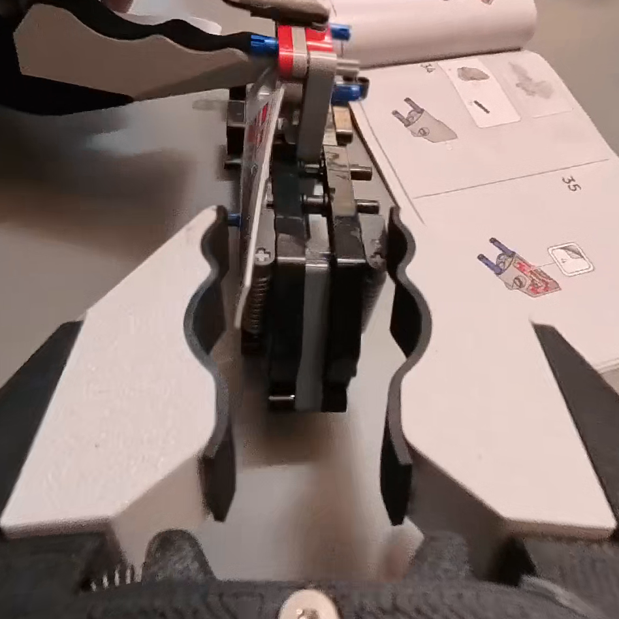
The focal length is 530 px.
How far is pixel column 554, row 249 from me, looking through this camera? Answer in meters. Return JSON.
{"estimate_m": 0.233}
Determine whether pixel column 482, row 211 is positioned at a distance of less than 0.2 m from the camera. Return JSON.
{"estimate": false}
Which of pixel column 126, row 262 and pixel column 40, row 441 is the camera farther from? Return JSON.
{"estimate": "pixel column 126, row 262"}
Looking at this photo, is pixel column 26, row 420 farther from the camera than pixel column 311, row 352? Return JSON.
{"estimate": false}
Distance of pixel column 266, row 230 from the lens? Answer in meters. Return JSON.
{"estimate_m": 0.143}
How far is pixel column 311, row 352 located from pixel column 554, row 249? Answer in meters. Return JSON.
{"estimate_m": 0.141}
